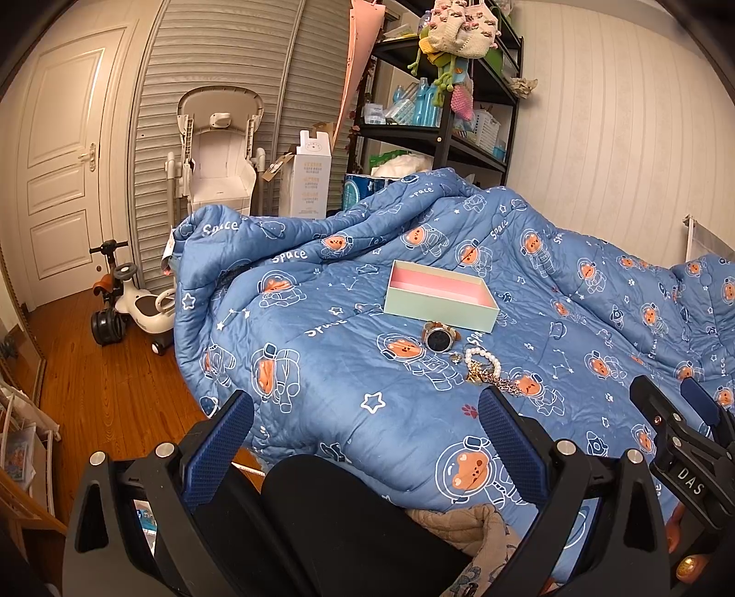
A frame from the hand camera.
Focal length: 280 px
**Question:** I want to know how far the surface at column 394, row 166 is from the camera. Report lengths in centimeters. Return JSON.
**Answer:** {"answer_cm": 99.2}

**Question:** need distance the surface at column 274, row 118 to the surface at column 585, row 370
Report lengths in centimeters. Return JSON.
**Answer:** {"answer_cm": 185.9}

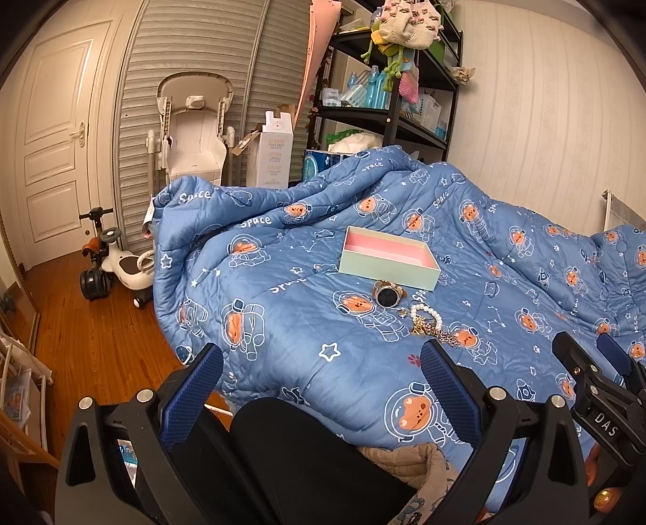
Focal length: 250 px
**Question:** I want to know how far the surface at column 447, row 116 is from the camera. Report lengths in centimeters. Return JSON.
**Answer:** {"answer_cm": 126.1}

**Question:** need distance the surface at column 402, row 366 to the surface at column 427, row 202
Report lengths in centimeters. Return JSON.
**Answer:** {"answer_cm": 52.8}

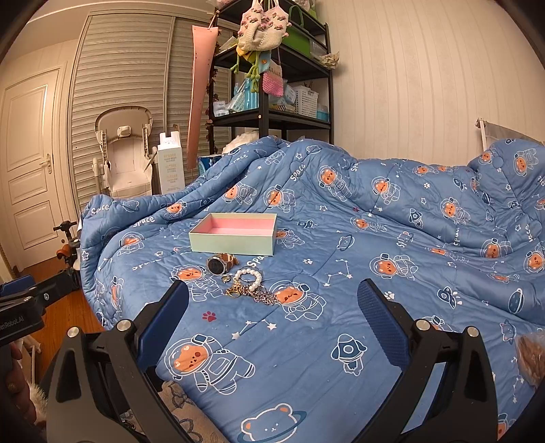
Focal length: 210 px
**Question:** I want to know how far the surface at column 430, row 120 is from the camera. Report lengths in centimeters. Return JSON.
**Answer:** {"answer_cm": 97.0}

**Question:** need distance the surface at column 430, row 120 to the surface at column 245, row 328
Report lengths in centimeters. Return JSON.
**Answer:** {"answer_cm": 152.0}

